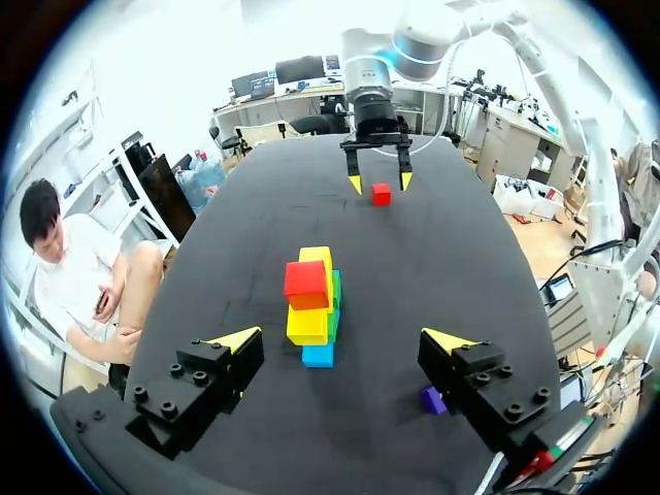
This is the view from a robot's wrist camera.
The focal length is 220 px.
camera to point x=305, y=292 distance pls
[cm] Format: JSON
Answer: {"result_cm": 15.6}
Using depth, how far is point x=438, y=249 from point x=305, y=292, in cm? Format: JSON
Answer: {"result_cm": 24.8}
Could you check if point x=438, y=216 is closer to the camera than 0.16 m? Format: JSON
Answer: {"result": false}
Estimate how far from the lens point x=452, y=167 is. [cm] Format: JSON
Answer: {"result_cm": 48.5}
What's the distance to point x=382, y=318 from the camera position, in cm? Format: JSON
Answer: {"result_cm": 25.9}
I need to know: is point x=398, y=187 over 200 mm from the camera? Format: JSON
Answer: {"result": true}
